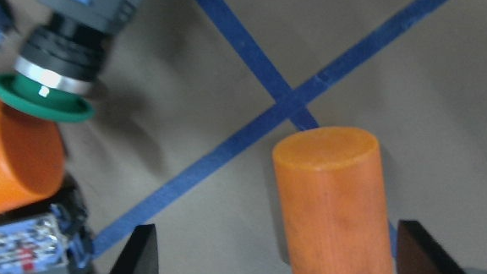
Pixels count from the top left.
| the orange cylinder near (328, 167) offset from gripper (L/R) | 21 millimeters right |
